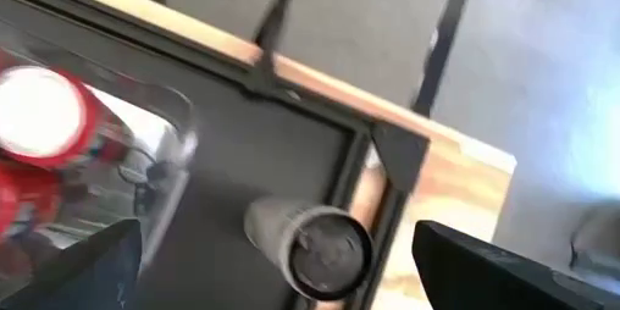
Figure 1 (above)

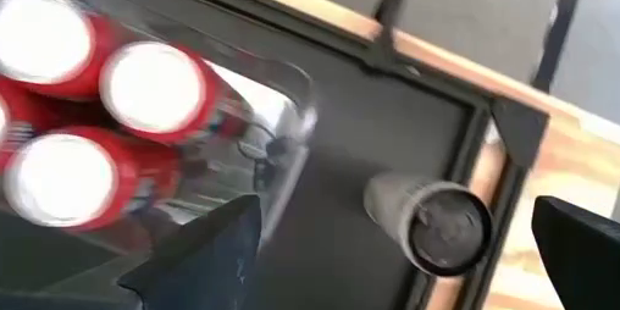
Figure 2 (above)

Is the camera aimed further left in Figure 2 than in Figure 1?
Yes.
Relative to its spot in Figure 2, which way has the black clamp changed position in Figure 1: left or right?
Left.
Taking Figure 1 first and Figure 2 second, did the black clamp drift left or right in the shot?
Right.
